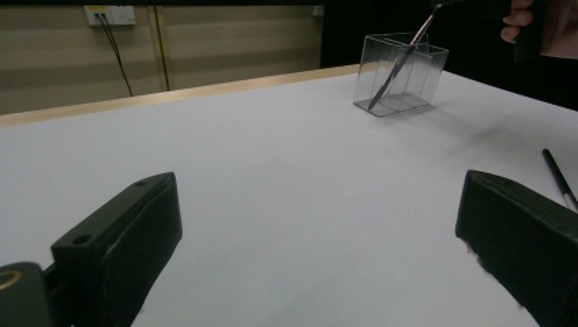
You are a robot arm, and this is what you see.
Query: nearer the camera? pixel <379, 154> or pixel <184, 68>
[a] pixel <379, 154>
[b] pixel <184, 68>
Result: a
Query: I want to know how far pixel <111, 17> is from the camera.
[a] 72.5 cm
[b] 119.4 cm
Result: b
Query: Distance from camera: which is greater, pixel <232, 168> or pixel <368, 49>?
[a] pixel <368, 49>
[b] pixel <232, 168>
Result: a
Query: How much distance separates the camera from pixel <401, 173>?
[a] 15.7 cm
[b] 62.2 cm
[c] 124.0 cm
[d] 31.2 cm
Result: d
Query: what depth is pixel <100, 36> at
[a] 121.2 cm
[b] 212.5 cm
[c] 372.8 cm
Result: a
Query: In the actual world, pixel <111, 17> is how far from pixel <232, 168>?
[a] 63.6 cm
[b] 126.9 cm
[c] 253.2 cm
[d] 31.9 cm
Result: b
